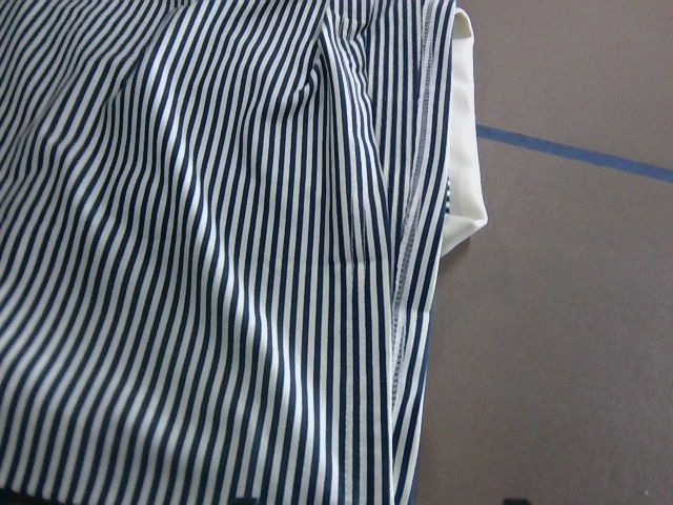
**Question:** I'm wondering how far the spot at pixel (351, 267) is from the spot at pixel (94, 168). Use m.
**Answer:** roughly 0.147 metres

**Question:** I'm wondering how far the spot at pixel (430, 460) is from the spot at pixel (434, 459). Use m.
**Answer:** roughly 0.002 metres

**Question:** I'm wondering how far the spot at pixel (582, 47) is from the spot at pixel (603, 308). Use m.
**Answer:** roughly 0.207 metres

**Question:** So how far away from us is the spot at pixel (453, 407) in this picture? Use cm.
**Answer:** roughly 22.9 centimetres

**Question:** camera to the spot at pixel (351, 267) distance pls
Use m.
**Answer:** roughly 0.247 metres

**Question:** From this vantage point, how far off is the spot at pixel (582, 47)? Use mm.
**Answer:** roughly 356 millimetres

